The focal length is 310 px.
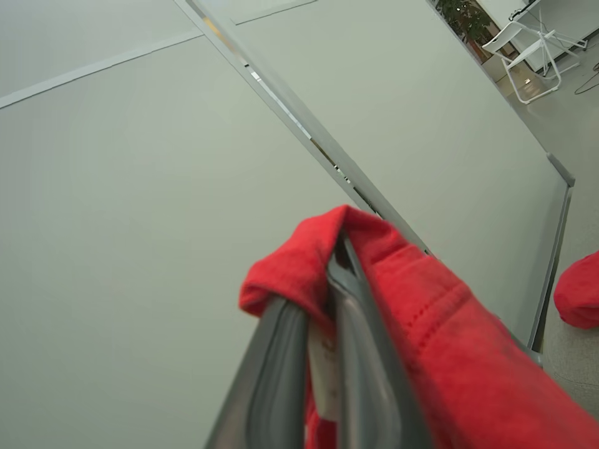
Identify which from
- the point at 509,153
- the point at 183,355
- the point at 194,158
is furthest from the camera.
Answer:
the point at 509,153

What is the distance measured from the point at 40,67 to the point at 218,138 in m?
0.332

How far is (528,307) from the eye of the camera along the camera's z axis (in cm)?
81.8

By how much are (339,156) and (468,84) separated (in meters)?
0.769

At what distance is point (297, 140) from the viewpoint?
683 millimetres

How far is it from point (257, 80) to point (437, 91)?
2.164 ft

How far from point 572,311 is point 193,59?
0.829 m

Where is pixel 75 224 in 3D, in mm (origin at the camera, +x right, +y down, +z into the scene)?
(-323, 0, 441)

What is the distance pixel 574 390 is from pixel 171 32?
0.997 metres

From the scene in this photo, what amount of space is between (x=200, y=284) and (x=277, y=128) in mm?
372

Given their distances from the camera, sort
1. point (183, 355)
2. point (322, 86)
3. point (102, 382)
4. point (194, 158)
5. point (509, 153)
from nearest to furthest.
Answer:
1. point (102, 382)
2. point (183, 355)
3. point (194, 158)
4. point (322, 86)
5. point (509, 153)

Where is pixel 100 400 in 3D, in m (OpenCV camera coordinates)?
(-0.255, 0.226, 0.392)

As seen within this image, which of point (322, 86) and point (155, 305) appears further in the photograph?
point (322, 86)

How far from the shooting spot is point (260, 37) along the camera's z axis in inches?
29.51

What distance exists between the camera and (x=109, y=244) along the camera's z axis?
45.1cm

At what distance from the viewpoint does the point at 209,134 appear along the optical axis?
59.1cm

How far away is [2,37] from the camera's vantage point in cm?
51.0

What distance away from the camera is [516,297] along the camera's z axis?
81.2 cm

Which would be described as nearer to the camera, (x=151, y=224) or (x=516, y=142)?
(x=151, y=224)

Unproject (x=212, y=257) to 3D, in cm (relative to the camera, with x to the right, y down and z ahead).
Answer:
(-14.4, 5.4, 51.3)

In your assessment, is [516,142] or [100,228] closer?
[100,228]

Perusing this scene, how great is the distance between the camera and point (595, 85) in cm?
207.9

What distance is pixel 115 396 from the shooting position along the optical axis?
1.316 ft
